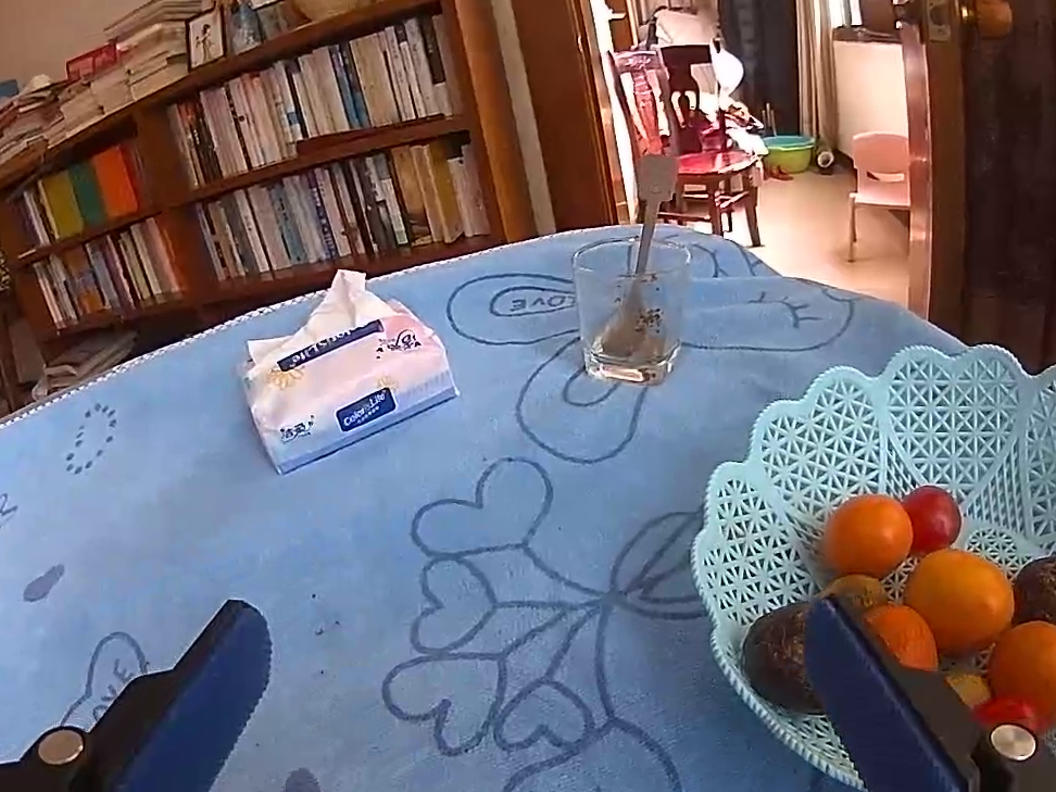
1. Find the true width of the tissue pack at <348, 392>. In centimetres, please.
12.3 cm
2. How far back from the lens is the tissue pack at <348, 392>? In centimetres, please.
39.0 cm
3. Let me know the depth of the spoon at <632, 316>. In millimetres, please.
386 mm
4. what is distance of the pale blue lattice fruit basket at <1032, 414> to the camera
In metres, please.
0.241 m
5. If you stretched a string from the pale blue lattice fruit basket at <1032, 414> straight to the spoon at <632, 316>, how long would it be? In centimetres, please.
22.9 cm
